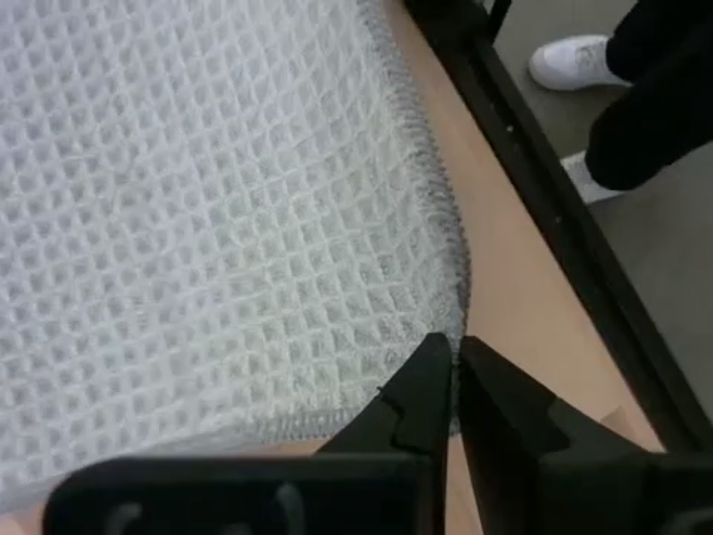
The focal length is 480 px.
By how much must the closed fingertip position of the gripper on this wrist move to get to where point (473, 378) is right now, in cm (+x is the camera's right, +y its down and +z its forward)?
(-0.2, -0.1, -2.6)

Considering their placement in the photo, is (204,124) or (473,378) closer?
(473,378)

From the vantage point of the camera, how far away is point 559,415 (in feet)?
0.214

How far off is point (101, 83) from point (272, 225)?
2.78 inches

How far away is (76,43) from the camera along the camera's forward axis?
0.160m

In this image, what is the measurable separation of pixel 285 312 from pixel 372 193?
4.3 cm

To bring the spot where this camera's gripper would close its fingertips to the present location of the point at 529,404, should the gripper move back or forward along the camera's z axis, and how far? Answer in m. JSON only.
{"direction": "back", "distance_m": 0.038}

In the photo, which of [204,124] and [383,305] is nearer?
[383,305]

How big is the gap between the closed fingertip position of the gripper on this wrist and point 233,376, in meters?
0.071

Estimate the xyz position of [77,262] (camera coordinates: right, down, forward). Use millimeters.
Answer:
(-84, -2, 155)

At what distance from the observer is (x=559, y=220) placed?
166 millimetres

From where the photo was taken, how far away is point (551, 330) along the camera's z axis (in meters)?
0.163

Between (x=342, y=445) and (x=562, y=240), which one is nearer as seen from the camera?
(x=342, y=445)

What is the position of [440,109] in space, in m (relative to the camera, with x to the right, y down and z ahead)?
(0.030, -0.056, 0.168)

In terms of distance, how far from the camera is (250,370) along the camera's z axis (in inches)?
5.73

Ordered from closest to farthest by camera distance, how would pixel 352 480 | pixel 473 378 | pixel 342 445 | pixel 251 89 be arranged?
pixel 352 480, pixel 342 445, pixel 473 378, pixel 251 89

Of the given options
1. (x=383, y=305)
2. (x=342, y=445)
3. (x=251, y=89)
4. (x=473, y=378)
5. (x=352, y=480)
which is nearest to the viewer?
(x=352, y=480)

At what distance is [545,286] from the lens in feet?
0.538

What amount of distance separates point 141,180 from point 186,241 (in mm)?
24

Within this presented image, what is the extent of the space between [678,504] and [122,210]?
0.160 meters

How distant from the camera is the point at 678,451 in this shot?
0.160m

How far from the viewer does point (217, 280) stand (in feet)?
0.499

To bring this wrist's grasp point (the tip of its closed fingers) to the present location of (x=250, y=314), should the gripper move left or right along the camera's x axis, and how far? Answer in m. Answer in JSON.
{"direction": "left", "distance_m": 0.053}

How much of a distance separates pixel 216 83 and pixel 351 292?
0.079 metres

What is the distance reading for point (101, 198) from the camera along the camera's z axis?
15.7 cm

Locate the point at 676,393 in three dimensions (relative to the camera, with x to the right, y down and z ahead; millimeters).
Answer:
(116, 46, 162)

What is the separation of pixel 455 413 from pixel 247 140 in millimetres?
107
